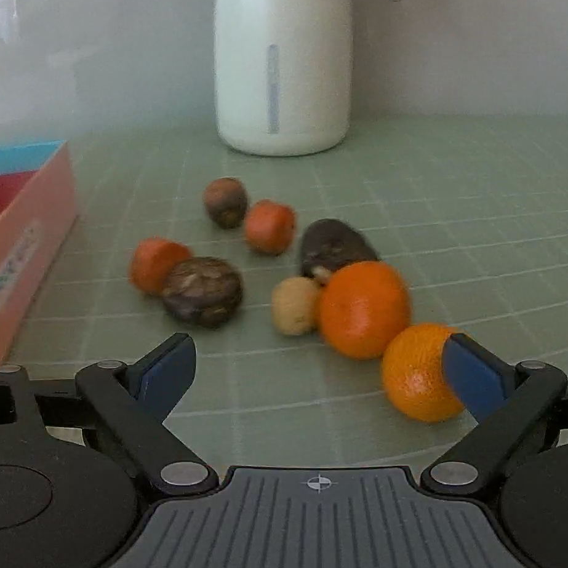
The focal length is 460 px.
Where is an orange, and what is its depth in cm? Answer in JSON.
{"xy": [366, 298], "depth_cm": 18.3}
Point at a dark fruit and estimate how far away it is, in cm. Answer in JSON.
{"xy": [202, 289], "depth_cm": 20.7}
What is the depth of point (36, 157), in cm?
28.6
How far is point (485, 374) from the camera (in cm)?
10.9
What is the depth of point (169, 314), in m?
0.224
